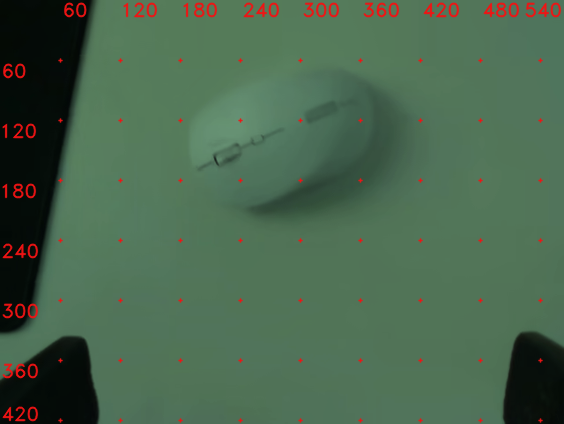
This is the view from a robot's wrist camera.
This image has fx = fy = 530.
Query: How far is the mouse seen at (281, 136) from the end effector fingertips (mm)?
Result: 167
